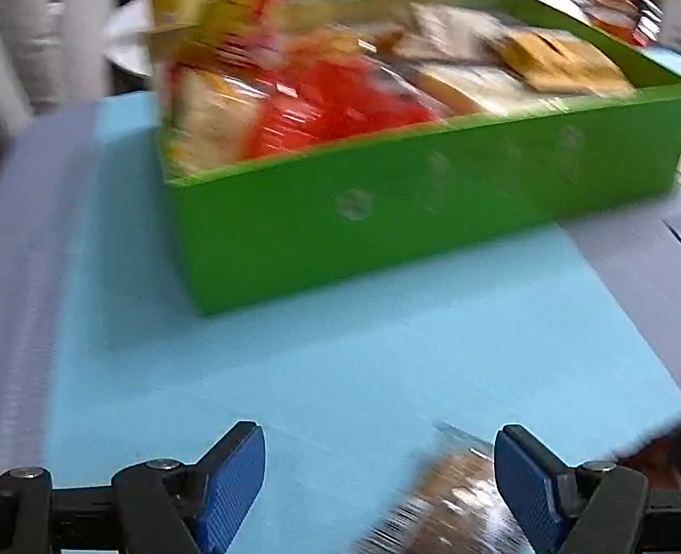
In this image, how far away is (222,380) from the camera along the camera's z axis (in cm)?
23.8

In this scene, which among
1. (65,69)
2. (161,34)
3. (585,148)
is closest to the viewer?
(585,148)

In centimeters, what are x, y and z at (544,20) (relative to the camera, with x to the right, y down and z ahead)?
(14.2, -18.2, 39.7)

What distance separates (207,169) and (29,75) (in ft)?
1.239

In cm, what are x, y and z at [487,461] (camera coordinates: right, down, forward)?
(4.5, 5.7, 18.3)

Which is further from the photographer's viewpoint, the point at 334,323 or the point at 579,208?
the point at 579,208

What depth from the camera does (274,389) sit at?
0.768ft

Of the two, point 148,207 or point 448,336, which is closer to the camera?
point 448,336

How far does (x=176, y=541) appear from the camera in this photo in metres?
0.076

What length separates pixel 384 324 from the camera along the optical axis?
257 millimetres

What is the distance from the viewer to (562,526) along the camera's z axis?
92mm

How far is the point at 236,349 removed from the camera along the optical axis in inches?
9.89

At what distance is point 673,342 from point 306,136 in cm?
18.4

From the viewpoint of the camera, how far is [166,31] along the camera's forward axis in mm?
368

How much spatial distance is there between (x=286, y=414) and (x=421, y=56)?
0.215 metres

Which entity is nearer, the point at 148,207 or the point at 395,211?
the point at 395,211

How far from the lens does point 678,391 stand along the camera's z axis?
0.723ft

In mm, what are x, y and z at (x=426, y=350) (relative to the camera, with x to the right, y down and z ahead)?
(34, 29, 245)

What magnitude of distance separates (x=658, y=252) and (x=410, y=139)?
0.145m

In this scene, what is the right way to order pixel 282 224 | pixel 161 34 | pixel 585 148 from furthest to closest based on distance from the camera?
pixel 161 34 > pixel 585 148 > pixel 282 224

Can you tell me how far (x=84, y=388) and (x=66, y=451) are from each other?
1.23 inches

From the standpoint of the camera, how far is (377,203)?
0.258m

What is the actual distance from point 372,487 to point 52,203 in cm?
25.7
